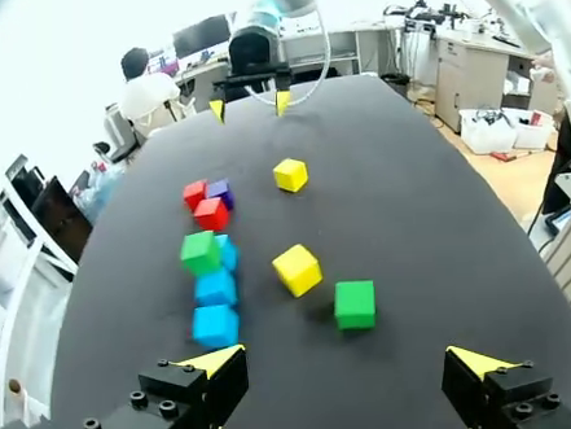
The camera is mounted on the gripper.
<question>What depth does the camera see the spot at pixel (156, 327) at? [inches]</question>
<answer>The camera is 10.4 in from the spot at pixel (156, 327).</answer>
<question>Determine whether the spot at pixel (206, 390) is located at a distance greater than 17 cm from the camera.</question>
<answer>no</answer>
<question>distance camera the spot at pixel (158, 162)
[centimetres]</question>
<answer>Looks like 57.9 cm.</answer>
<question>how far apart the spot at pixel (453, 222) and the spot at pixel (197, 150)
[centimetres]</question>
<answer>Around 49.7 cm, point to point.</answer>
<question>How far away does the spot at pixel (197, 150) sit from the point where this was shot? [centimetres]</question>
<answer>Around 55.4 cm.</answer>
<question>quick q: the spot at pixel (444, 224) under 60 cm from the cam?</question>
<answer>yes</answer>
